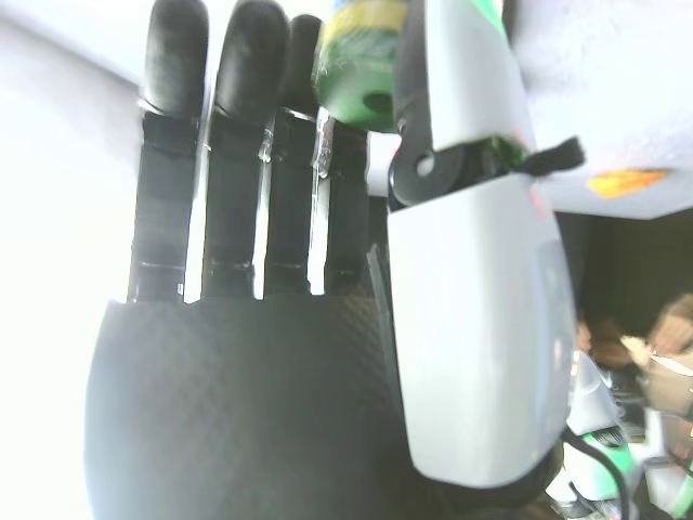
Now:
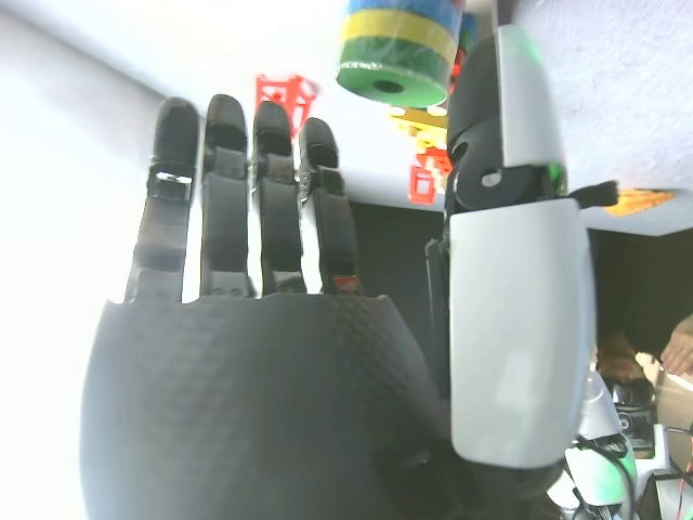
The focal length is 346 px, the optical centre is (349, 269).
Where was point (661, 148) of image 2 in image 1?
[653, 123]
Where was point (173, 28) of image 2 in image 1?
[134, 2]
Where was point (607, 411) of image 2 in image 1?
[602, 399]
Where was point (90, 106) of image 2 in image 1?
[56, 93]
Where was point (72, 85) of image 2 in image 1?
[34, 70]
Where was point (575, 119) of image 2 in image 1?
[564, 92]
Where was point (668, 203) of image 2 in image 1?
[661, 182]
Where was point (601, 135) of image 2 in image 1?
[591, 110]
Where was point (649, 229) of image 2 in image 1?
[640, 211]
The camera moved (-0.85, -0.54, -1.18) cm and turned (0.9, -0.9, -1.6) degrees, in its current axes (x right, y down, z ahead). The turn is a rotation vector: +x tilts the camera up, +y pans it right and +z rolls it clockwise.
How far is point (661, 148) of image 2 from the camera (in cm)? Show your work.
Same point in image 1: (653, 123)
Lens distortion: too large to triangulate
Depth by eye ~ 25.7 cm
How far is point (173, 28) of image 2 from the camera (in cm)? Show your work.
Same point in image 1: (134, 2)
Lens distortion: too large to triangulate
Depth by eye ~ 21.1 cm
